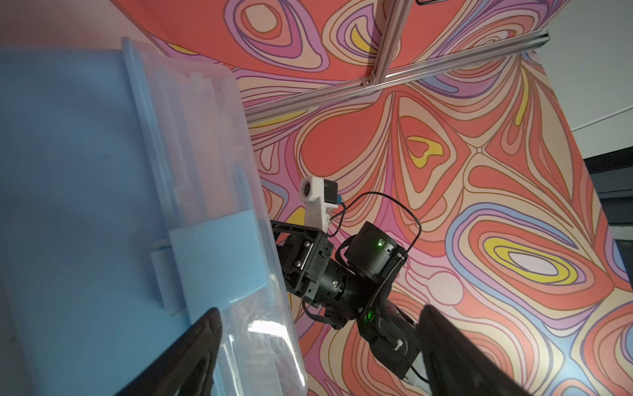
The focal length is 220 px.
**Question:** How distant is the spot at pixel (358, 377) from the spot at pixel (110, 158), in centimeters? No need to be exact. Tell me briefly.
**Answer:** Roughly 70 cm.

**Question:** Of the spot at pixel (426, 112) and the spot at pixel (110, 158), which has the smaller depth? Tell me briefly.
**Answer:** The spot at pixel (110, 158) is closer.

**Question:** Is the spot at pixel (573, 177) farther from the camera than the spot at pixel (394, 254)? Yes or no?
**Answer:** yes

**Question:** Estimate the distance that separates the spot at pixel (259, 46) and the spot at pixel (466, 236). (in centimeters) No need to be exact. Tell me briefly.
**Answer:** Close to 69 cm.

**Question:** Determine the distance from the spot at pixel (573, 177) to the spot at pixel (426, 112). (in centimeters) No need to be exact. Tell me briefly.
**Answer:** 43 cm

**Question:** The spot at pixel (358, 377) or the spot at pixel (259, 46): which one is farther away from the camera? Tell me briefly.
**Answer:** I'd go with the spot at pixel (358, 377).

